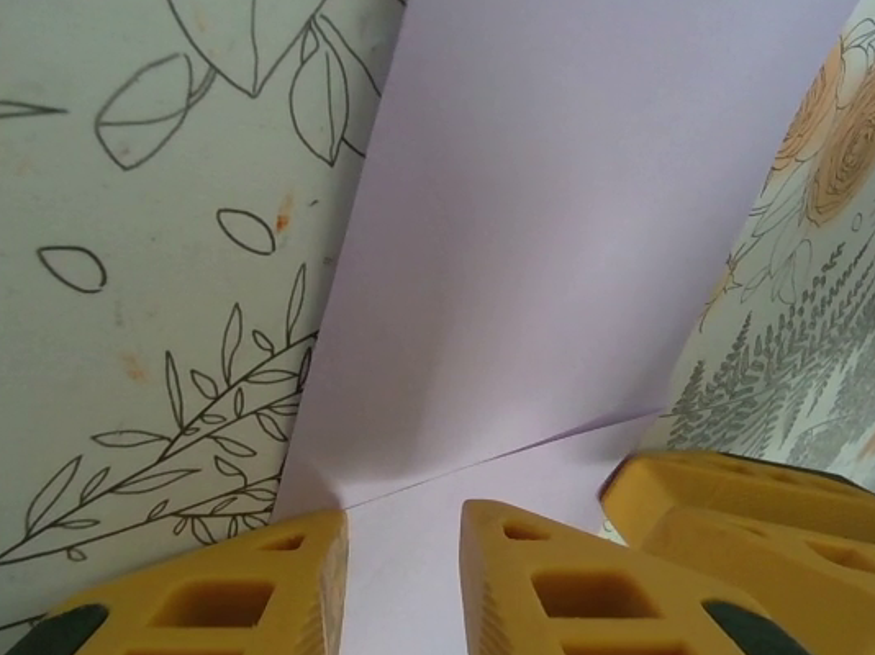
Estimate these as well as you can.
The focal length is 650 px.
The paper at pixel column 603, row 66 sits 3 inches from the camera.
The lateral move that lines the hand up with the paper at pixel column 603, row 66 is 1 inch to the right.
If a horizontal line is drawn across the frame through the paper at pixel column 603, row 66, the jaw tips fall below it.
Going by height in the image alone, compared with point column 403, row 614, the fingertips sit higher.
